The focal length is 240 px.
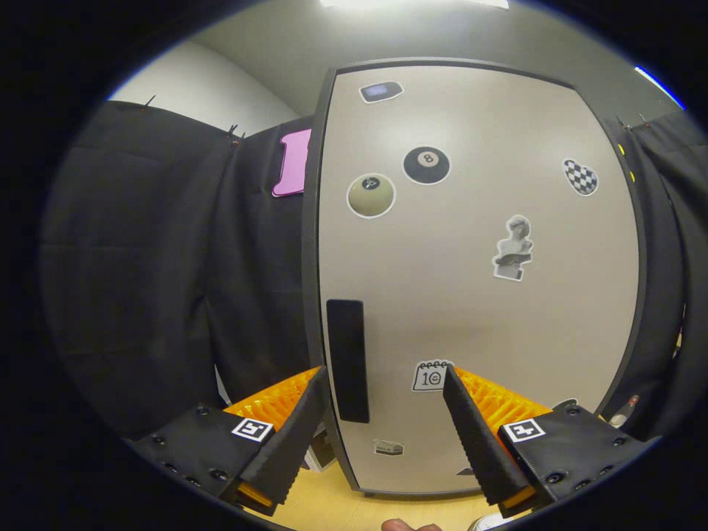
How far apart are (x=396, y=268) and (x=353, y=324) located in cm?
6.9

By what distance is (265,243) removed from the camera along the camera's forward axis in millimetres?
891

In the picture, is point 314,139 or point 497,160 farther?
point 314,139

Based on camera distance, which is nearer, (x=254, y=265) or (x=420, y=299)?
(x=420, y=299)

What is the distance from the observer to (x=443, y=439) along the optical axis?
20.2 cm

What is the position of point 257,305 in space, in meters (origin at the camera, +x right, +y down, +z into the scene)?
(-0.392, 0.177, 0.903)

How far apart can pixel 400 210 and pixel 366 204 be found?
3.3 cm

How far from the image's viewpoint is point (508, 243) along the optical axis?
18.2cm

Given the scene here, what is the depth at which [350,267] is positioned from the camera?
8.92 inches

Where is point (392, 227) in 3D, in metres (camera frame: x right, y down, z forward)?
(0.034, -0.040, 0.214)

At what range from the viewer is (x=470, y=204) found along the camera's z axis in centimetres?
19.2

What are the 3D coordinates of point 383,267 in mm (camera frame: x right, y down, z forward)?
(26, 2, 217)

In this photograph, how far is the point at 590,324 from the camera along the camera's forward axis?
150mm

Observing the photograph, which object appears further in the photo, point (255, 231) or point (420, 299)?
point (255, 231)

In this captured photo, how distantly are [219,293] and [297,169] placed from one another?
696 mm

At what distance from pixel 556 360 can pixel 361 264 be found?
9.21 inches

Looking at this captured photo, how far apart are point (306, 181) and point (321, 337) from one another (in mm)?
187

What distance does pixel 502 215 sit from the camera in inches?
7.21

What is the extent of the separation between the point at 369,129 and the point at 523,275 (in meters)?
0.231

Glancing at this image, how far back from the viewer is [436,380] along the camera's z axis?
0.203 meters

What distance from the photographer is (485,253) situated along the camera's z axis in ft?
0.620
